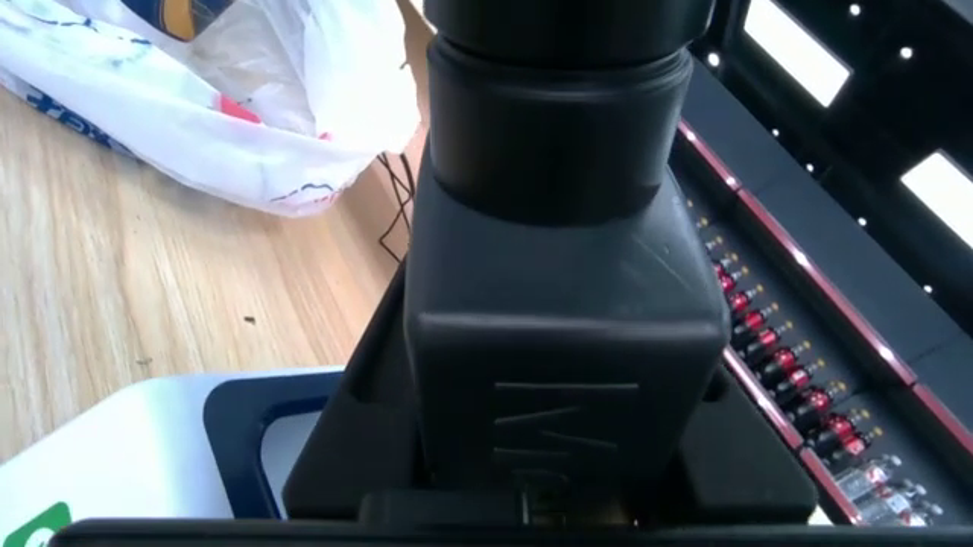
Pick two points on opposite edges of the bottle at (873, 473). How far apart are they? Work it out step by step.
Real size ≈ 22.1 cm
Opposite edges: (841, 490), (900, 461)
Size in the image = √((900 − 841)² + (490 − 461)²) = 66 px
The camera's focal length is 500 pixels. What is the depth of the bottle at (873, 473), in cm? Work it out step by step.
Depth = focal length × real size / size in the image = 500 × 22.1 / 66 = 167.4 cm
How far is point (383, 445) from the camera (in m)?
0.072
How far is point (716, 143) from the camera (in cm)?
198.1
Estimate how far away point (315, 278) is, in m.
0.333
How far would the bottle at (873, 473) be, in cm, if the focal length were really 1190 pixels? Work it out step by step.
Depth = focal length × real size / size in the image = 1190 × 22.1 / 66 = 398.5 cm
